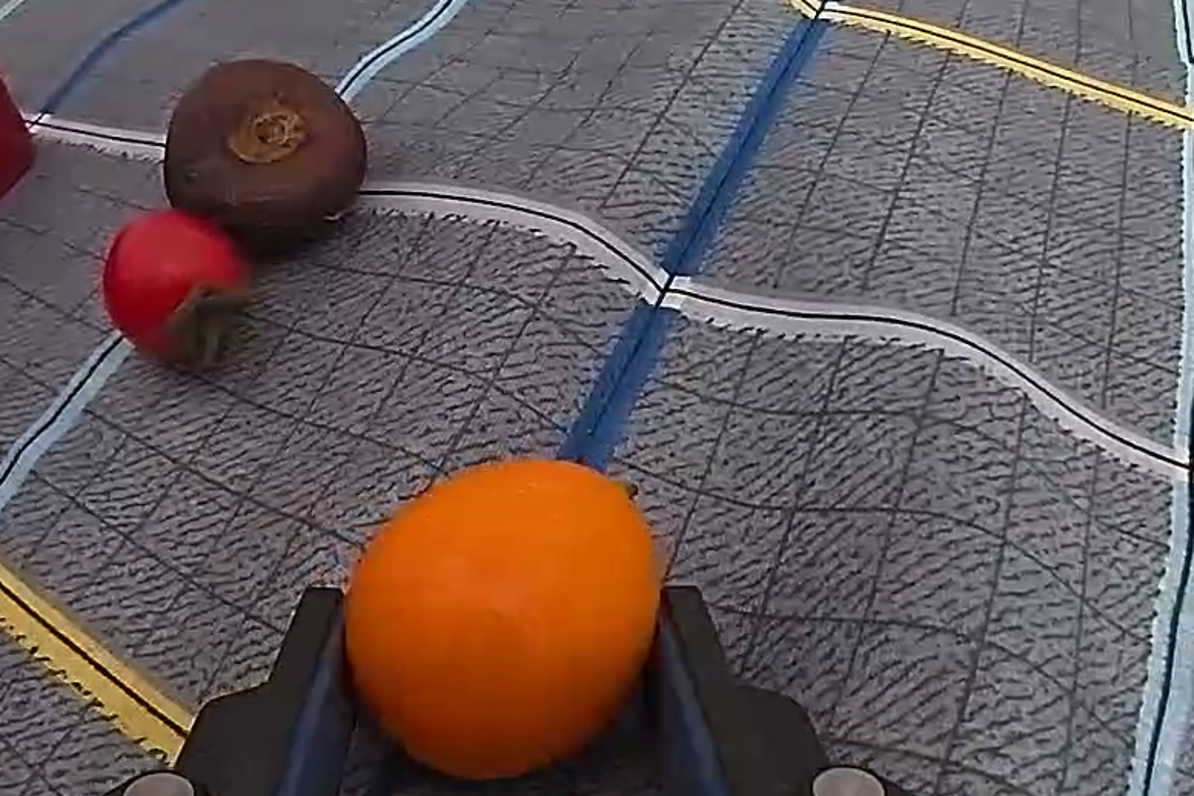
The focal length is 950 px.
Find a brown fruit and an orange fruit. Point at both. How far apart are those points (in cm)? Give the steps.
Brown fruit: pixel (262, 145), depth ≈ 18.1 cm
Orange fruit: pixel (501, 609), depth ≈ 10.0 cm
Difference across the image ≈ 8.5 cm
Depth difference = 18.1 - 10.0 = 8.1 cm
Straight-line distance = sqrt(difference across the image^2 + depth difference^2) = sqrt(8.5^2 + 8.1^2) = 11.7 cm
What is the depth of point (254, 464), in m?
0.159
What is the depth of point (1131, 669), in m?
0.109
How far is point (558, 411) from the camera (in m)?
0.155
